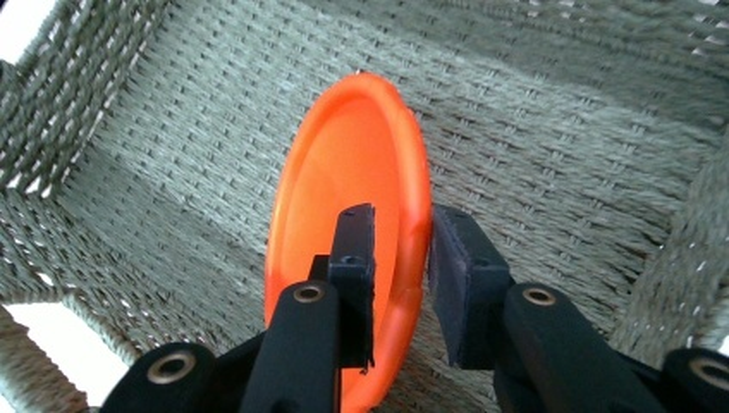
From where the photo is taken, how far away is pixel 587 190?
0.613ft

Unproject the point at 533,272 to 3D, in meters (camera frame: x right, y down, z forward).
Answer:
(0.085, 0.033, 0.187)

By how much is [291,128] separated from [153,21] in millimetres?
162

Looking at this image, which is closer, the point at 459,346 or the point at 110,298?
the point at 459,346

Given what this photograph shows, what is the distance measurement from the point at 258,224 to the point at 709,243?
221 mm

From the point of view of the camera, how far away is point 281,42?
265mm

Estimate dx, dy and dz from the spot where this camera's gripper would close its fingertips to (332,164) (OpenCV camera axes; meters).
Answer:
(-0.026, -0.030, 0.093)

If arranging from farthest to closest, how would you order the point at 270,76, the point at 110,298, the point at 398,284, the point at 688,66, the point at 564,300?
the point at 270,76 → the point at 110,298 → the point at 688,66 → the point at 398,284 → the point at 564,300

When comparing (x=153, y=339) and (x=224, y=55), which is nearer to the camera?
(x=153, y=339)

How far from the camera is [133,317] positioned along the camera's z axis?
20.2 cm

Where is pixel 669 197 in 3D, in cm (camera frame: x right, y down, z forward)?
(14.6, -0.4, 17.7)

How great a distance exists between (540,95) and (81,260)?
29.2cm

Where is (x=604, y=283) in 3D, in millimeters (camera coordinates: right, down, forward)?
(115, 37, 177)

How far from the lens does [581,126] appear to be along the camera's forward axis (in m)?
0.193

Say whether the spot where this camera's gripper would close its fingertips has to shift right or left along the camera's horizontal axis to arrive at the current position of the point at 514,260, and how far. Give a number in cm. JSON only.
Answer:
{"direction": "right", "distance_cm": 6.8}

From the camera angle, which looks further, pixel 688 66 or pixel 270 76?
pixel 270 76

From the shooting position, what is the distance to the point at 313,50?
255 millimetres

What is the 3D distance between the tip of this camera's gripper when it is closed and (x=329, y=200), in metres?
0.100

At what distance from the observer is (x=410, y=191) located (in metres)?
0.100

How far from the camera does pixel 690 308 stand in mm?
124

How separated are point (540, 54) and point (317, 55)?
0.139 metres

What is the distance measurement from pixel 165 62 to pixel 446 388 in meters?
0.306

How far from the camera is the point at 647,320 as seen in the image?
0.147 metres

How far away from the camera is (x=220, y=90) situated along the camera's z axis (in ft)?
0.897

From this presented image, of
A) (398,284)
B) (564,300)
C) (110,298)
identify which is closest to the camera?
(564,300)

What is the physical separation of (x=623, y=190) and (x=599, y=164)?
1.7cm

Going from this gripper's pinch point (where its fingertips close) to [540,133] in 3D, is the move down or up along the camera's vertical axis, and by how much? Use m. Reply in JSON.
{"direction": "up", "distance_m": 0.046}
